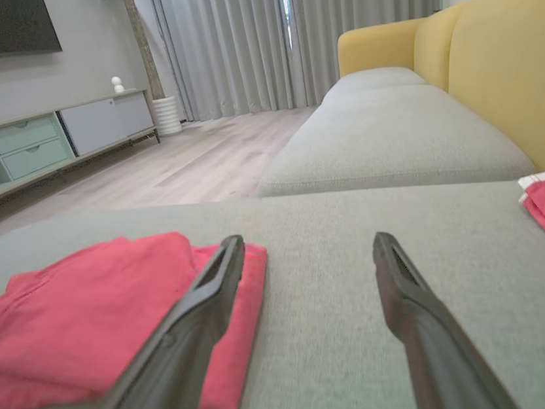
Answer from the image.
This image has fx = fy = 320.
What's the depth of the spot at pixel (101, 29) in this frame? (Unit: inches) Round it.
The camera is 117 in from the spot at pixel (101, 29).

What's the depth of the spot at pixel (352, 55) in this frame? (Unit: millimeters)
Somewhere near 2532 mm.

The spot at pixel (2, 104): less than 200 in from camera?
yes

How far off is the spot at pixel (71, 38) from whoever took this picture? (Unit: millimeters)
Its depth is about 2680 mm.

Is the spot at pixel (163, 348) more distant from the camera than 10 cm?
no

